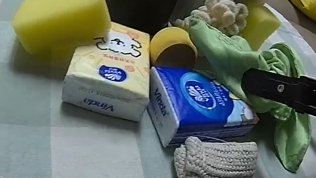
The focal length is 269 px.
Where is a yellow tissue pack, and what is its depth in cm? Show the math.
Pixel: (110, 72)
Endpoints: (72, 57), (148, 80)
Size in pixels = sqrt((148 - 72)^2 + (80 - 57)^2) = 79 px
Physical size: about 4.9 cm
Depth = focal length * physical size / size in pixels = 269 * 4.9 / 79 = 16.7 cm
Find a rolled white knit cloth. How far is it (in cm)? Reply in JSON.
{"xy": [215, 159], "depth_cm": 15.0}
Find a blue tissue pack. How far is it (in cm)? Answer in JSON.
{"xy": [199, 103], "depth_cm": 16.7}
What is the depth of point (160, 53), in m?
0.186
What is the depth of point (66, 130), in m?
0.156
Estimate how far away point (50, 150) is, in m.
0.145
